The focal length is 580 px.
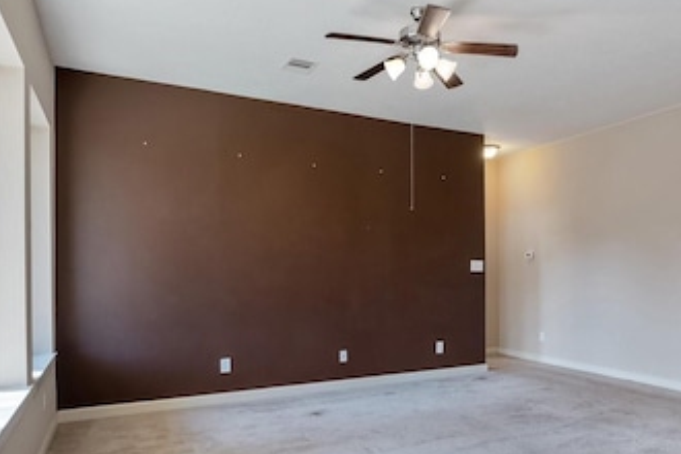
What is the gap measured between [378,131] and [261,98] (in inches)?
49.1

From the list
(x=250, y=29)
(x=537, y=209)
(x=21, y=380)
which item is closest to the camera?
(x=21, y=380)

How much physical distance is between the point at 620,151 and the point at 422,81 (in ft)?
11.1

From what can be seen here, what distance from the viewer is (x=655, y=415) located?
4159 mm

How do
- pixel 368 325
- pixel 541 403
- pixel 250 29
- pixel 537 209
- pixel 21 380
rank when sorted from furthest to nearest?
pixel 537 209 > pixel 368 325 > pixel 541 403 > pixel 250 29 > pixel 21 380

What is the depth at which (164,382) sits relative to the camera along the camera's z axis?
4.96 m

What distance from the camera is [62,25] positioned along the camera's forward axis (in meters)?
4.12

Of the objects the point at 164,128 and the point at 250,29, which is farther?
the point at 164,128

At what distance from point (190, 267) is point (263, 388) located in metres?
1.26

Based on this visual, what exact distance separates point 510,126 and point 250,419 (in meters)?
4.07

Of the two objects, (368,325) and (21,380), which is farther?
(368,325)

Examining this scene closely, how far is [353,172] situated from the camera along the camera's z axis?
5870 millimetres

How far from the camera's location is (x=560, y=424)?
4.07 metres

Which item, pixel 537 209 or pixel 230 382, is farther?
pixel 537 209

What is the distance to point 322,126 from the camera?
5.77 m

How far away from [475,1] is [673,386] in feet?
13.4

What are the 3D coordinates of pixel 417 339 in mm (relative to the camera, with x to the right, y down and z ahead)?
(858, 1229, 6085)

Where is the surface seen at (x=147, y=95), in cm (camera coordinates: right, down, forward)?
(-155, -105, 516)

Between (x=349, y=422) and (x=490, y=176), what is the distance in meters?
4.77

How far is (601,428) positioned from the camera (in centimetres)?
391

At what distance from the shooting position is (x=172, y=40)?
4.27m

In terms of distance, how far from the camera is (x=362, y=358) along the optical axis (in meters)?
5.74

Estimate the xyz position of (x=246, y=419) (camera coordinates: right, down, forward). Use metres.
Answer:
(-0.71, 1.53, 4.55)
